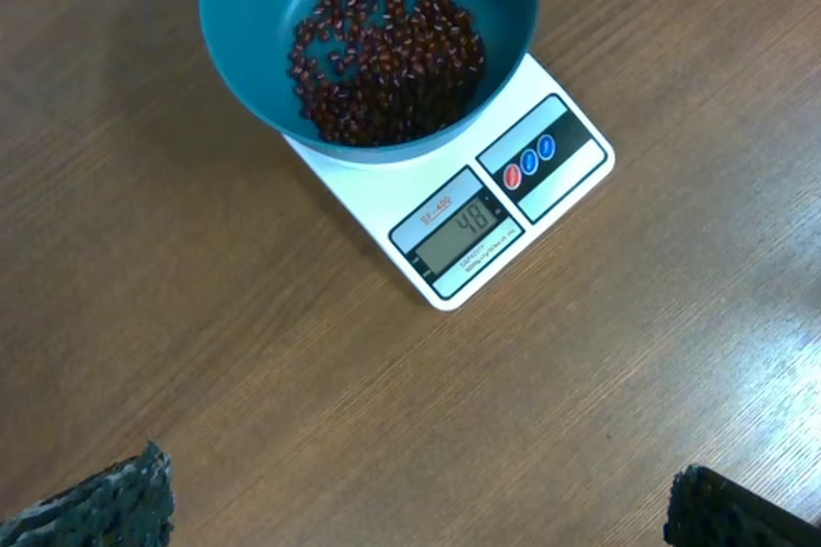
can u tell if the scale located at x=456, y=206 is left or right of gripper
right

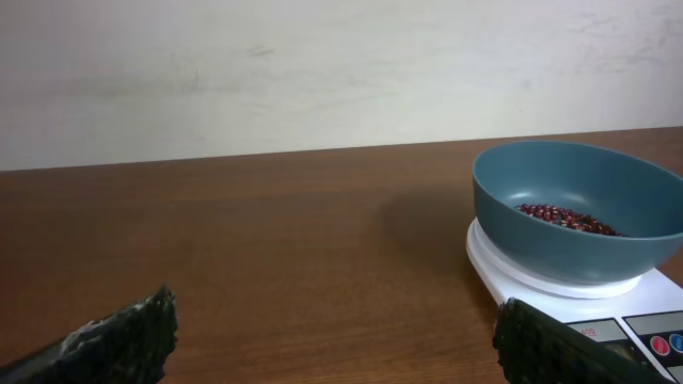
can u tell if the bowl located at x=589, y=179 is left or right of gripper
right

